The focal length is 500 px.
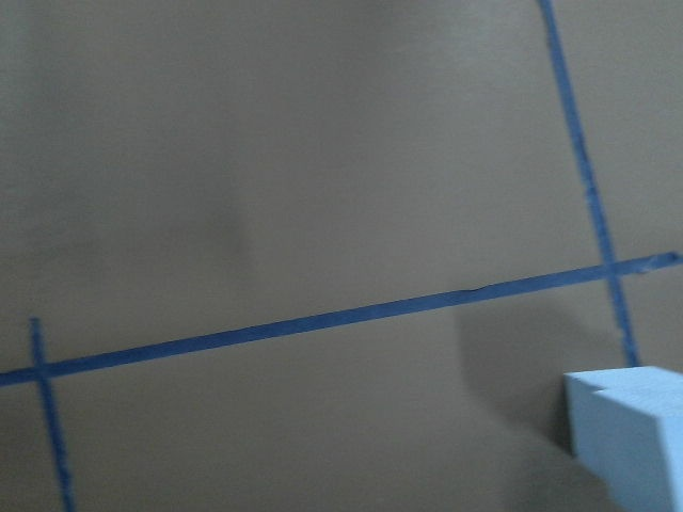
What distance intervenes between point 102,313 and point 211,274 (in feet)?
0.260

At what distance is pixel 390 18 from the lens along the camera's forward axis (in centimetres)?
34.7

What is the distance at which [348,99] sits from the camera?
346 mm

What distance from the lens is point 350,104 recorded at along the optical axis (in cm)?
34.6

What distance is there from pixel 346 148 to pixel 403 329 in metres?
0.131

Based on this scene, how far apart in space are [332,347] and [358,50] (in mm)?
208

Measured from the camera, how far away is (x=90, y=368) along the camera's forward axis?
1.113ft

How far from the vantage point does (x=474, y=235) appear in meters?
0.344

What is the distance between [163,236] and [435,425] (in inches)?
8.99

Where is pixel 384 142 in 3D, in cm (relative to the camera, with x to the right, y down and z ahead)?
(3.0, -8.1, 34.5)

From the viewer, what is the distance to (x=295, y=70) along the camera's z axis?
1.135 ft

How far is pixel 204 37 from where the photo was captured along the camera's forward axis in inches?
13.64

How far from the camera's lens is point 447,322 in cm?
34.2

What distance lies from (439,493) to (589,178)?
241mm

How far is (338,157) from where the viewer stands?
13.57 inches

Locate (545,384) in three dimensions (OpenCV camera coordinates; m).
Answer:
(0.141, 0.087, 0.341)

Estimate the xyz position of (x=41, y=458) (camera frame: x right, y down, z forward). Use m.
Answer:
(-0.206, 0.137, 0.338)

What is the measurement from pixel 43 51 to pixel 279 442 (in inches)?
12.53
